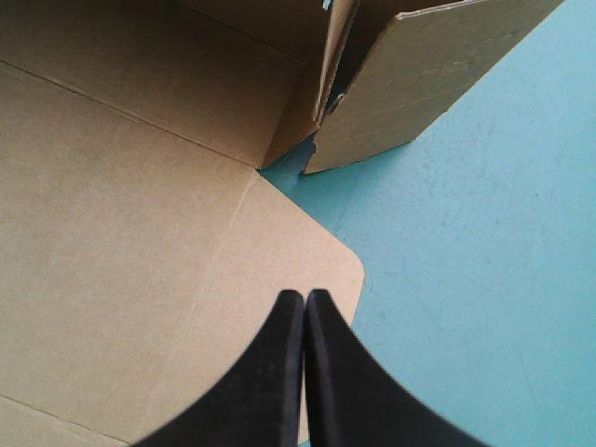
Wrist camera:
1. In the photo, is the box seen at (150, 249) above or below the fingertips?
Above.
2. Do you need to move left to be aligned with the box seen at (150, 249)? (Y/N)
Y.
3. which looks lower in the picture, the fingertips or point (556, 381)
Point (556, 381).
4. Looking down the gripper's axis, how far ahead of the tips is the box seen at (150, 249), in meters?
0.151 meters.
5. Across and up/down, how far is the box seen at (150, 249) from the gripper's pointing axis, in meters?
Left 0.092 meters; down 0.054 meters.
